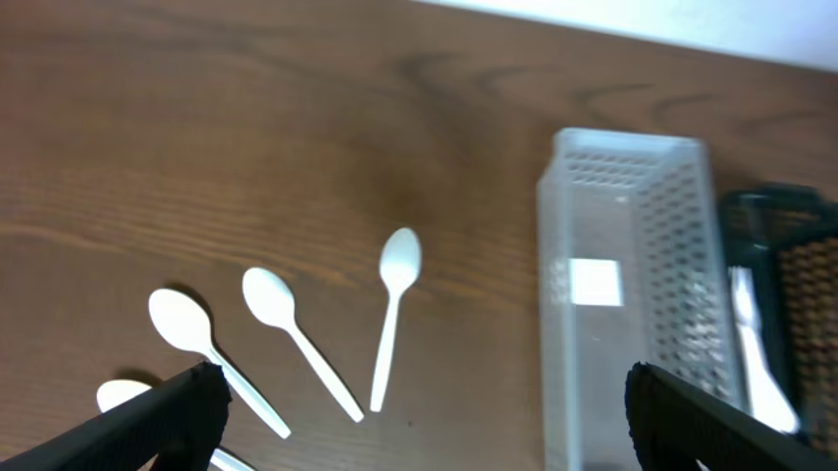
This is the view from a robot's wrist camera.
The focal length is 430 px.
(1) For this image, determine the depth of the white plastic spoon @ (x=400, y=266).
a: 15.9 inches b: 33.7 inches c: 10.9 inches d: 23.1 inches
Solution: a
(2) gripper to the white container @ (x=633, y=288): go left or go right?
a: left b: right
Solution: b
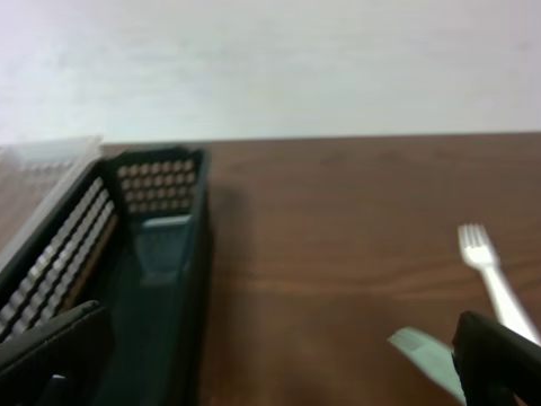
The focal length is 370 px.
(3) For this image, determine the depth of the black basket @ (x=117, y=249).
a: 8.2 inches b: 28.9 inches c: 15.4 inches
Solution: c
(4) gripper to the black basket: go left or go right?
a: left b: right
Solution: a
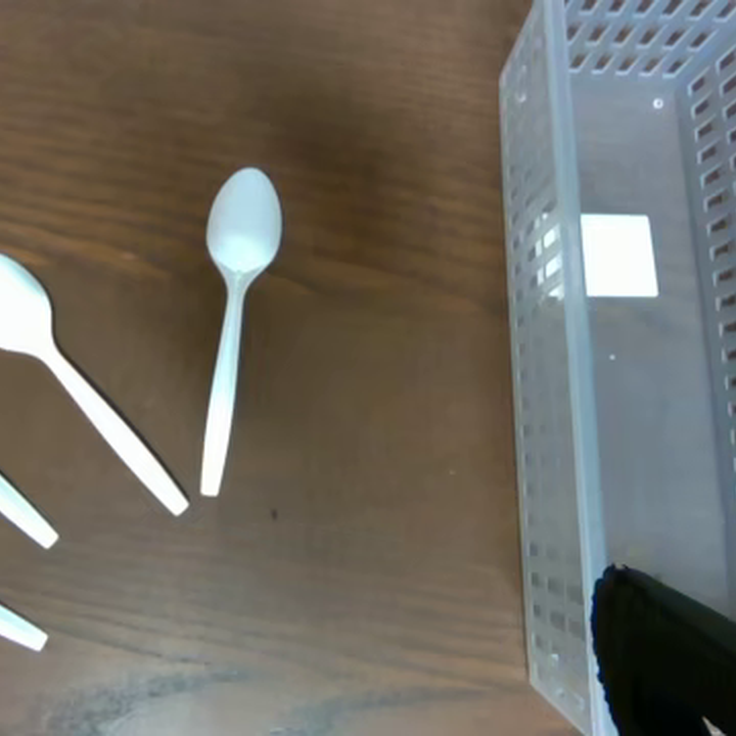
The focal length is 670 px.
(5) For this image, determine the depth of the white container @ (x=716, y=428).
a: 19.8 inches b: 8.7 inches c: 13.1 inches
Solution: c
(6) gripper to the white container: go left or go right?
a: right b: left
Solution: a
